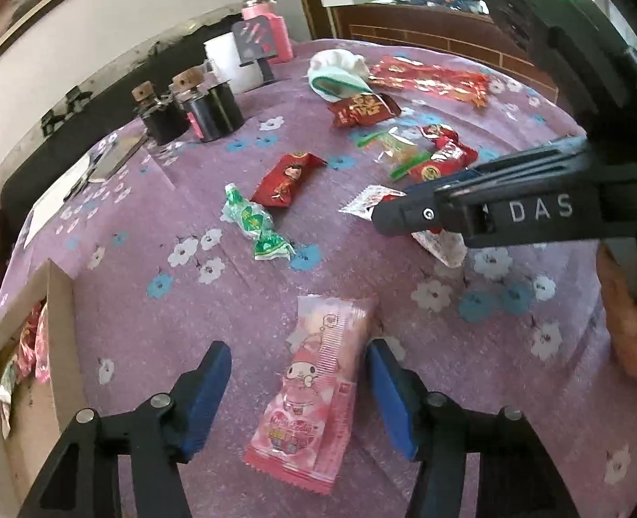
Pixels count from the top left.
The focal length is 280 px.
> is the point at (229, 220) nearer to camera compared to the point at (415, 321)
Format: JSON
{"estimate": false}
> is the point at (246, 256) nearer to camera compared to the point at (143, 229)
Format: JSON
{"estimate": true}
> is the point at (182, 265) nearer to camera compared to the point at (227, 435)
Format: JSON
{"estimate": false}
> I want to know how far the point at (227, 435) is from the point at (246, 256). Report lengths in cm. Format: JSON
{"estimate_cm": 10.7}
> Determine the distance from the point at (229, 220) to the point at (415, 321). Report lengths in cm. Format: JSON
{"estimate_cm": 14.3}
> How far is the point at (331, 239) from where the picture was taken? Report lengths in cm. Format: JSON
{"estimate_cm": 16.7}
